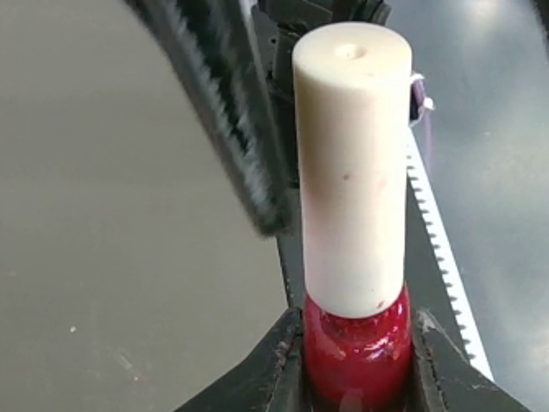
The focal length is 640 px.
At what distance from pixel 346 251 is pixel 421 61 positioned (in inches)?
20.78

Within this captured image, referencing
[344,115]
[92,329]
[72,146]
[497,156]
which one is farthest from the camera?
[497,156]

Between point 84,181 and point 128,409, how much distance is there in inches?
6.55

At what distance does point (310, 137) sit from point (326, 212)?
0.51 inches

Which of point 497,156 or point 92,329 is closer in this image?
point 92,329

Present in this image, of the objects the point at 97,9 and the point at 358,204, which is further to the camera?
the point at 97,9

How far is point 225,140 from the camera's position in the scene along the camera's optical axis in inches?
2.81

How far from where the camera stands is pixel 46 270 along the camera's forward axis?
0.420 meters

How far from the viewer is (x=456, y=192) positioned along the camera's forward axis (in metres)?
0.502

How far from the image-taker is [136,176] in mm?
471

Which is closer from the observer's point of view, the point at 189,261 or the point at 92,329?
the point at 92,329

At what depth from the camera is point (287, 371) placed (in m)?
0.105

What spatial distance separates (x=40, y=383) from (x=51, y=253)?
86mm

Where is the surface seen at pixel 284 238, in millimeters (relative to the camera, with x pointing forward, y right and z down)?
(457, 8, 23)

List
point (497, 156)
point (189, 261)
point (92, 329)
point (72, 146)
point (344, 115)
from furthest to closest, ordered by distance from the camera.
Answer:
point (497, 156), point (72, 146), point (189, 261), point (92, 329), point (344, 115)

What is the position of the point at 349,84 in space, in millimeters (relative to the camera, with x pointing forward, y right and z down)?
(77, 9, -15)

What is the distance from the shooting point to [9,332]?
0.393m

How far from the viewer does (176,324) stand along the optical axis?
0.410 meters

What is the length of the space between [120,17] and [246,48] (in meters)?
0.531

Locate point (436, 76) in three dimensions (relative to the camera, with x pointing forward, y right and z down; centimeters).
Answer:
(58.1, 14.9, -11.9)

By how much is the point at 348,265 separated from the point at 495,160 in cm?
46.9

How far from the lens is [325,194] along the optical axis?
9.0 centimetres

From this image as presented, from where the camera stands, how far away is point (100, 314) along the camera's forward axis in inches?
16.02
